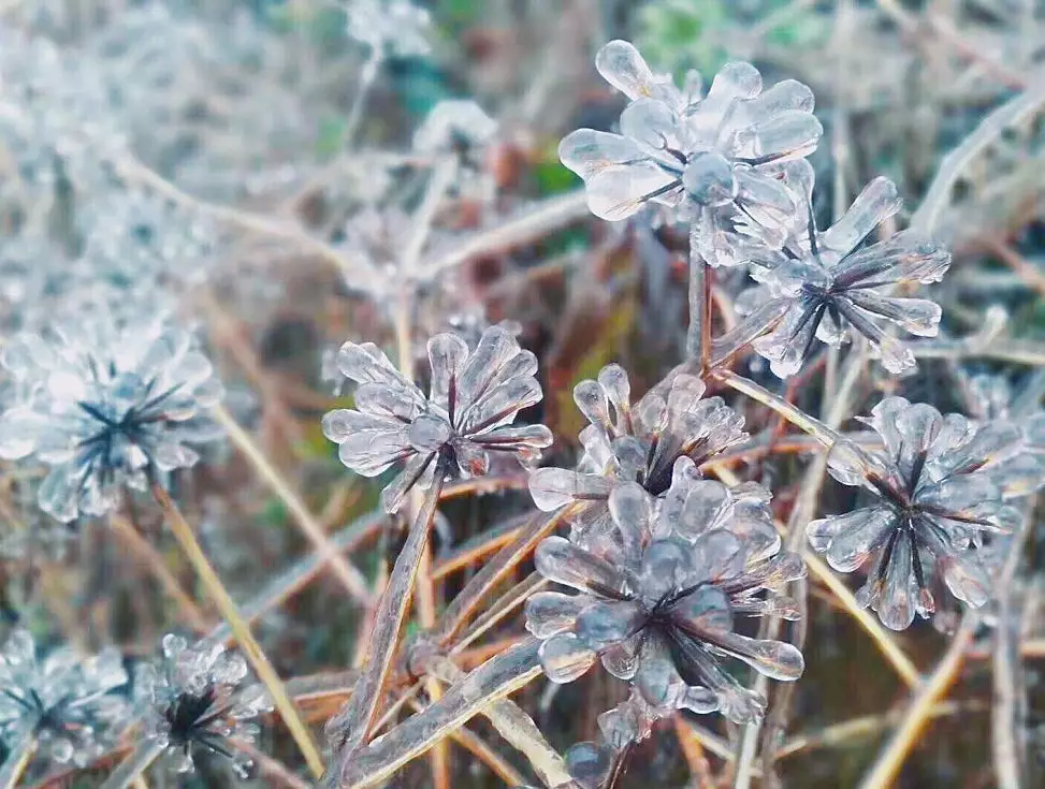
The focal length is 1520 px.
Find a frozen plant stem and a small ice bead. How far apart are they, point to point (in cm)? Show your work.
Frozen plant stem: at (386, 629), depth ≈ 18.7 cm
Small ice bead: at (766, 656), depth ≈ 17.1 cm
Gap in the image plane ≈ 4.4 cm
Depth gap = 18.7 - 17.1 = 1.6 cm
Distance = √(gap in the image plane² + depth gap²) = √(4.4² + 1.6²) = 4.7 cm
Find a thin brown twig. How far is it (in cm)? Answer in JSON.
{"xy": [296, 508], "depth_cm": 25.8}
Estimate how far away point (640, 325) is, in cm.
30.3
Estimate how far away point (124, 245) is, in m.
0.303
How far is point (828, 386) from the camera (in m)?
0.231
